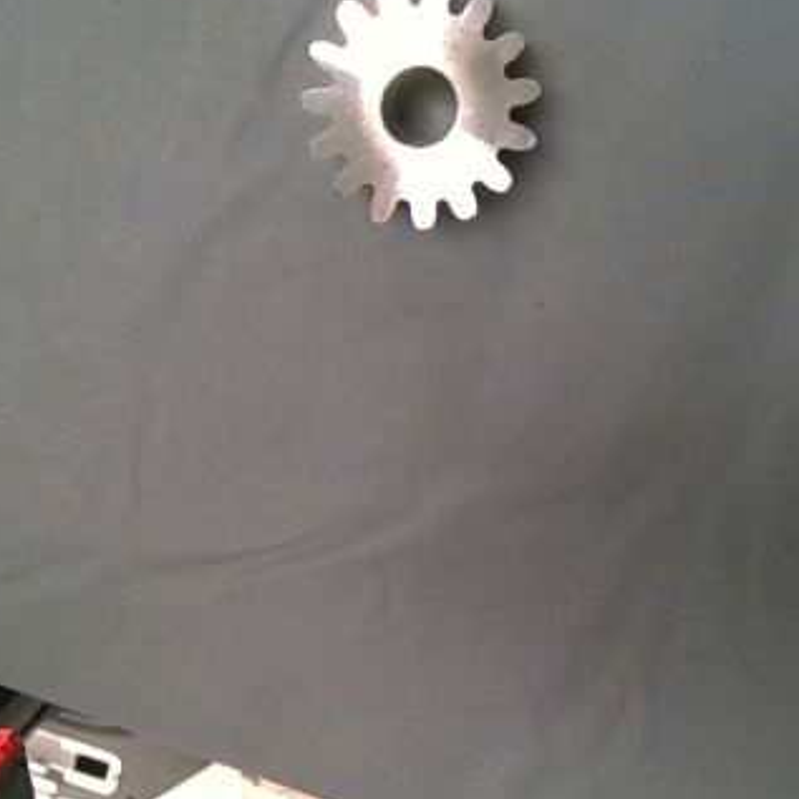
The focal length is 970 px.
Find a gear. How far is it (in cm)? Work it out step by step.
Position in the image: (399, 39)
Opposite edges: (342, 3), (487, 187)
Apparent span = sqrt((487 - 342)**2 + (187 - 3)**2) = 234 px
Physical span ~ 4.6 cm
Distance from the camera = focal length * physical span / apparent span = 970 * 4.6 / 234 = 19.1 cm
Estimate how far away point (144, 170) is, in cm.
23.8
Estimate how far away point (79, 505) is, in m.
0.285
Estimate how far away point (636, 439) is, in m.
0.259
